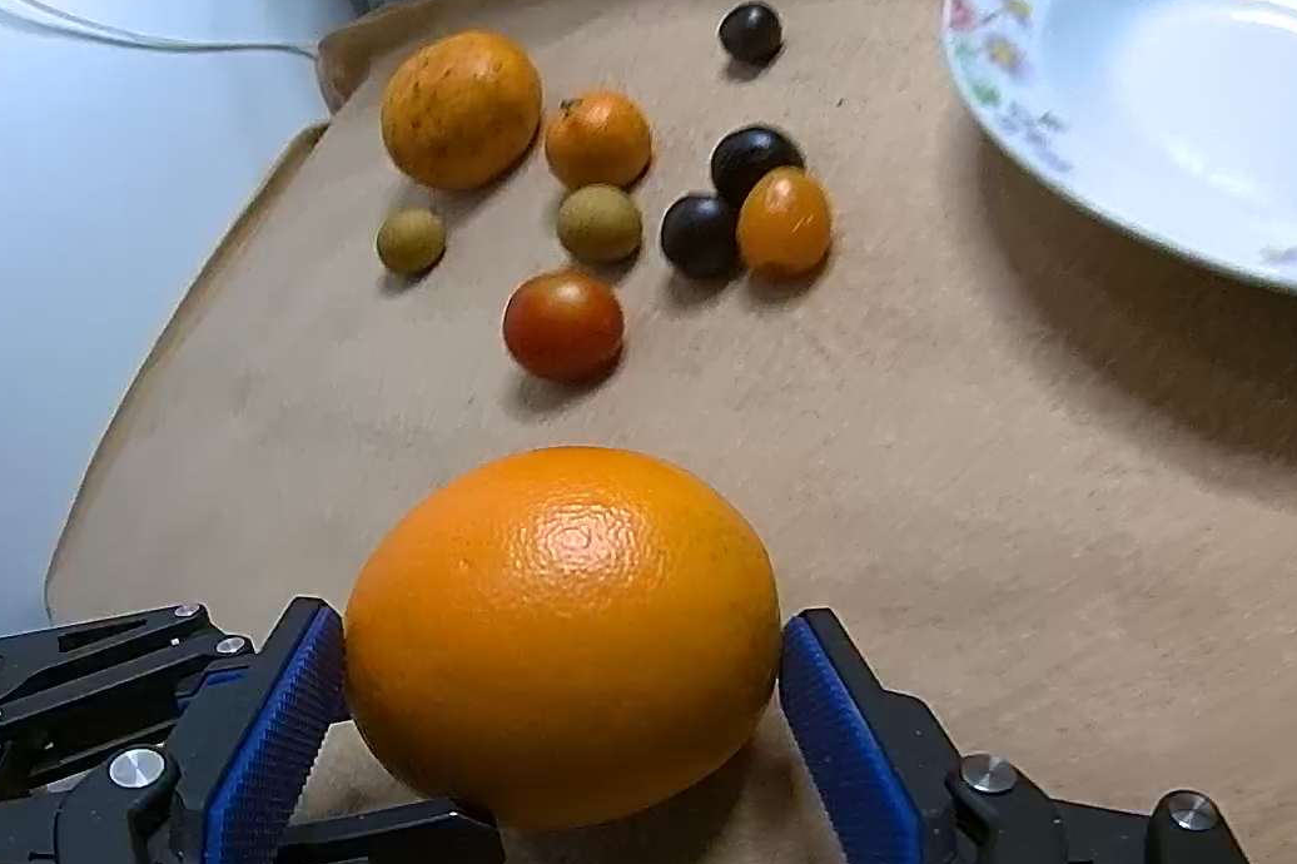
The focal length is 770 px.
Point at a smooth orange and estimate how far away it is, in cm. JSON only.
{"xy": [600, 138], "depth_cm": 23.8}
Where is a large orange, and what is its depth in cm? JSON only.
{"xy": [565, 624], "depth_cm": 10.2}
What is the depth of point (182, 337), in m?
0.43
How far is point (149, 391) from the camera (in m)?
0.43
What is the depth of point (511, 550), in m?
0.11
